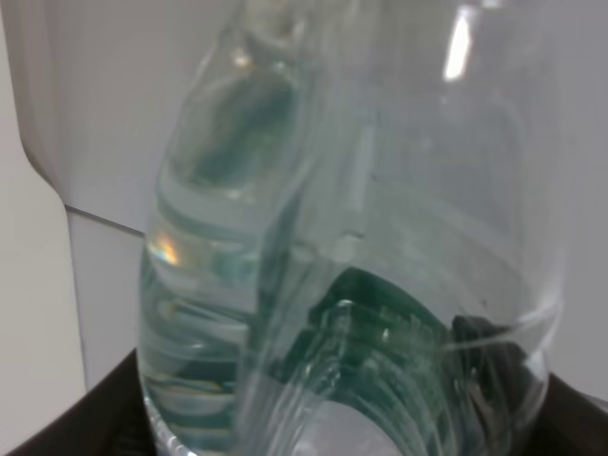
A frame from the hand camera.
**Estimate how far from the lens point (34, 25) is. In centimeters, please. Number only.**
23.4

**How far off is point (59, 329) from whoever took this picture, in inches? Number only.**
12.8

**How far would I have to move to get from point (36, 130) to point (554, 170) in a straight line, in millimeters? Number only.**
222

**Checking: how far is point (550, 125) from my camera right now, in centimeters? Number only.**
22.3

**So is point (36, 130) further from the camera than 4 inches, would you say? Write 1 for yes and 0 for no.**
1

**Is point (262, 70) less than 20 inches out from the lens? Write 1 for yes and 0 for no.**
1

